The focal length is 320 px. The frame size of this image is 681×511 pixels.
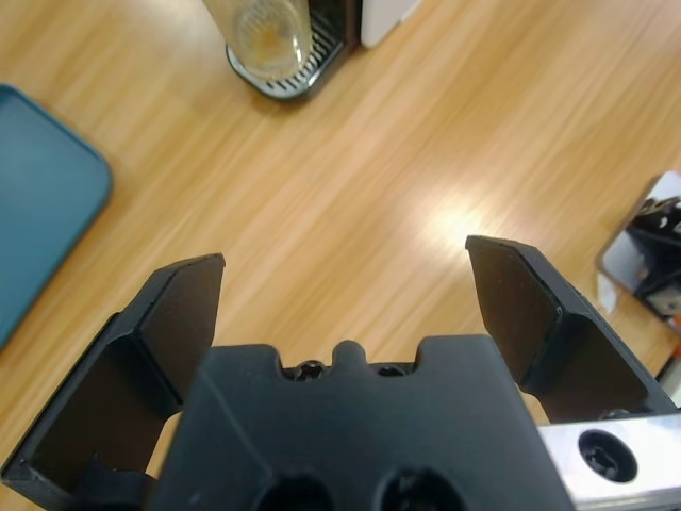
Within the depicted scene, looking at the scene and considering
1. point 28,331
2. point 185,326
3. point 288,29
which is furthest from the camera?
point 28,331

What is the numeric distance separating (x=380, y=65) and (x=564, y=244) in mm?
227

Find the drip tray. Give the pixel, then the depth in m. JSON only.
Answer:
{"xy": [283, 84], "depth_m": 0.256}

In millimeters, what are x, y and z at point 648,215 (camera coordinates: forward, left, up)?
(252, -245, 49)

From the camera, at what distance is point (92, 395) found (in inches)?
2.57

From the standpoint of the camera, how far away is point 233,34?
20.9 cm

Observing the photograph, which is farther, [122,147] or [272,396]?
[122,147]

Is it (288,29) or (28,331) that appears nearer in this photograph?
(288,29)

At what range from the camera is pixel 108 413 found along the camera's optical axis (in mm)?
69

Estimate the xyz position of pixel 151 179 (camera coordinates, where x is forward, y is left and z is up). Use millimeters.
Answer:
(279, 173, 85)

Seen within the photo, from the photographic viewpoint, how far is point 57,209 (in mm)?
276

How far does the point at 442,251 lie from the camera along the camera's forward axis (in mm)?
277

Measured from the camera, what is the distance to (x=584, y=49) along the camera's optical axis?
281 millimetres

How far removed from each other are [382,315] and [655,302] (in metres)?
0.233

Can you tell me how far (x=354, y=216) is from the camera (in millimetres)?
278

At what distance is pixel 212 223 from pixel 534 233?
284 millimetres

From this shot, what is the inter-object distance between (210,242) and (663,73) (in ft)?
1.466

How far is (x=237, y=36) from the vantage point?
210mm
